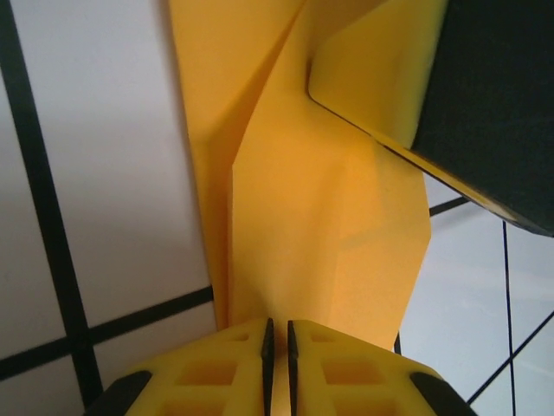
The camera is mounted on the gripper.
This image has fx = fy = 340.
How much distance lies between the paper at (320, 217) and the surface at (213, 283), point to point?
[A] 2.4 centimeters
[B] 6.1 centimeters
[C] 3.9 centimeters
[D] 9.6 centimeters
[C] 3.9 centimeters
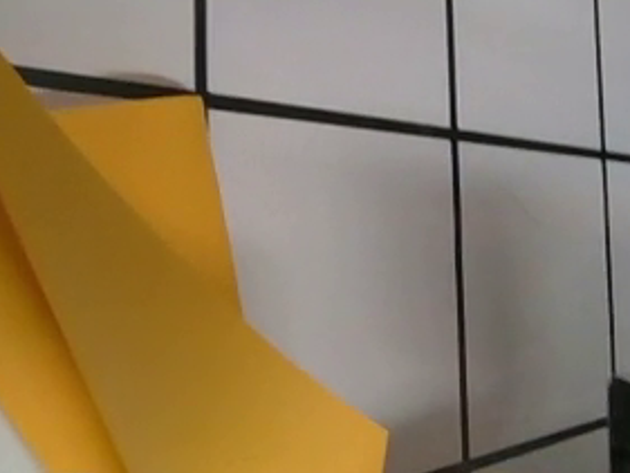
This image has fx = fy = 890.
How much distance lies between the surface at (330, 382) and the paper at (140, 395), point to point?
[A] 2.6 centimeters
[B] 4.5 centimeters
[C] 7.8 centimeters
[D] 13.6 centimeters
[C] 7.8 centimeters
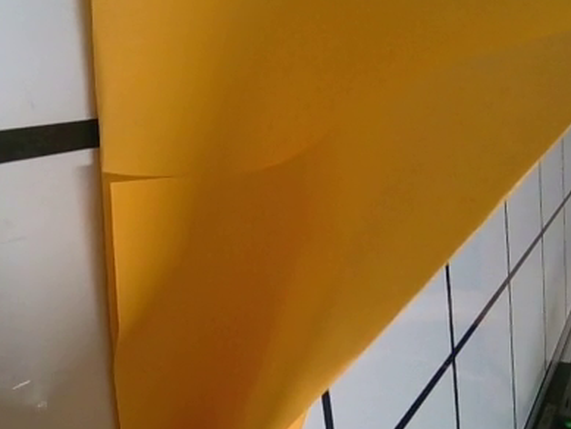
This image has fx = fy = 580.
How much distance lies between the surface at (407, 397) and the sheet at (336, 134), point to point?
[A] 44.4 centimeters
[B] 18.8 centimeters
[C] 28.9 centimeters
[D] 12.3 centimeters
[D] 12.3 centimeters
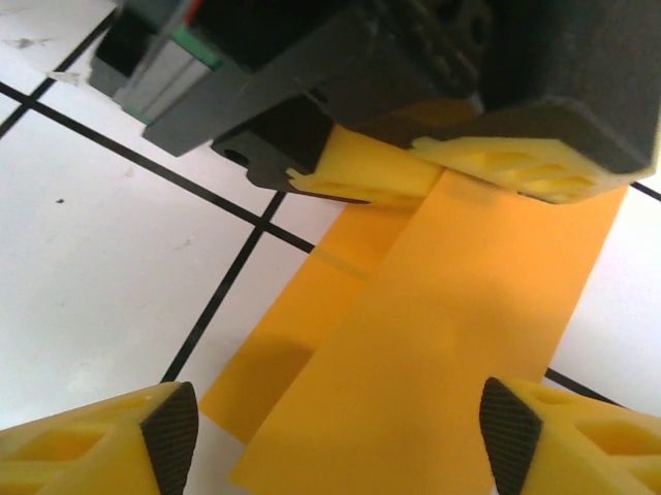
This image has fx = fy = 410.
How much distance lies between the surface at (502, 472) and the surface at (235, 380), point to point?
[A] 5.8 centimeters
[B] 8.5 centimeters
[B] 8.5 centimeters
